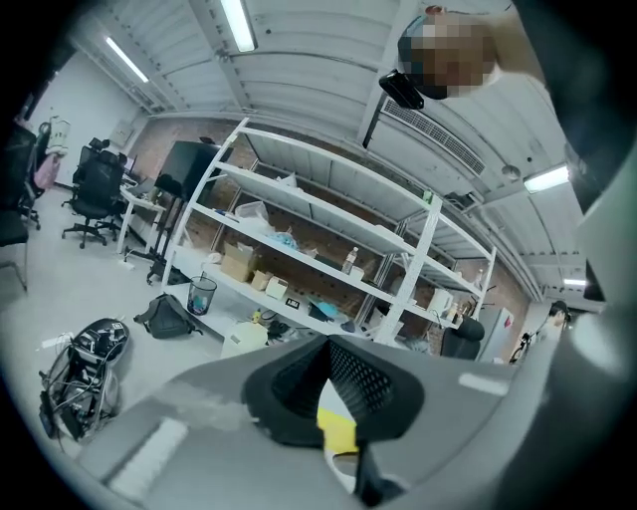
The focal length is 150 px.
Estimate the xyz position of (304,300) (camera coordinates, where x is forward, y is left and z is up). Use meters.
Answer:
(1.378, 0.163, -0.391)

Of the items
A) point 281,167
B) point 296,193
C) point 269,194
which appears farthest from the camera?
point 281,167

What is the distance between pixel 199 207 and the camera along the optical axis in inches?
39.15

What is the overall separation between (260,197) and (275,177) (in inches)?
11.58

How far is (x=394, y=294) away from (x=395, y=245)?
616mm

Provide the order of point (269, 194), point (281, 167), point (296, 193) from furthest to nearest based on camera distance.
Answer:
point (281, 167) > point (269, 194) > point (296, 193)

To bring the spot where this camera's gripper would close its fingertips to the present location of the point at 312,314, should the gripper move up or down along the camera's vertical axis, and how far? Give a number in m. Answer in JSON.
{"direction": "down", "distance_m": 0.361}

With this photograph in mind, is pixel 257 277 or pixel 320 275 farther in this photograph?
pixel 320 275

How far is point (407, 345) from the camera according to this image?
1.23m

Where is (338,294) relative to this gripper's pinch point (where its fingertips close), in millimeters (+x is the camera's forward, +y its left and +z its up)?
(1501, -183, -337)

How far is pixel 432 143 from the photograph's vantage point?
104.7cm

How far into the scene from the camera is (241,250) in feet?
3.33

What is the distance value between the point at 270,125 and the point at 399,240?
2.18m

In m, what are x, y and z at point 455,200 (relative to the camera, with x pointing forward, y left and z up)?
(1.535, -1.777, 0.771)

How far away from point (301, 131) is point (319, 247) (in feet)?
5.00

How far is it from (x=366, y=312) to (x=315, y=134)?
218.7 centimetres

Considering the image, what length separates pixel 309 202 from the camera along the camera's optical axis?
1116 millimetres

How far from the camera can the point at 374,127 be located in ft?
4.19

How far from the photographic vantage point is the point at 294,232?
1603mm

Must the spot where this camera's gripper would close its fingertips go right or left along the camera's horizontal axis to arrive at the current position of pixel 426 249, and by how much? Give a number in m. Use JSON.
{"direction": "right", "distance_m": 0.797}

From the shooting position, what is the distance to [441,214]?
1.03 metres

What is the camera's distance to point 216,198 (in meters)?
1.59

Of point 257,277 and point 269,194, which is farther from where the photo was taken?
point 269,194

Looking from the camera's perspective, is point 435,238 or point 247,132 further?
point 435,238

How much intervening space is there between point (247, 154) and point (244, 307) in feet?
6.10

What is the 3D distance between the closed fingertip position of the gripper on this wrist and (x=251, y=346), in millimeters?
908

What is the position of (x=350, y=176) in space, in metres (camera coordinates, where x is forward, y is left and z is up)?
(1.197, -0.254, 0.710)
